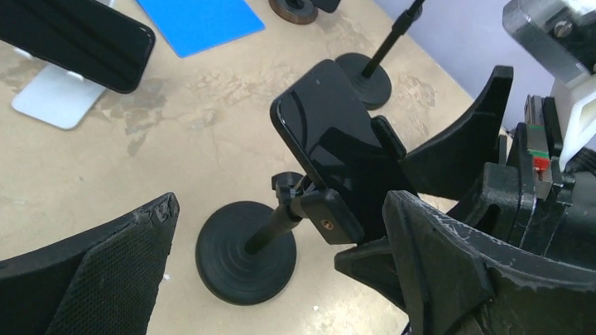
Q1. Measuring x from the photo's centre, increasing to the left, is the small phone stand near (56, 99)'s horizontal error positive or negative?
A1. positive

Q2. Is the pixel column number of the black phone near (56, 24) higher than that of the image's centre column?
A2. no

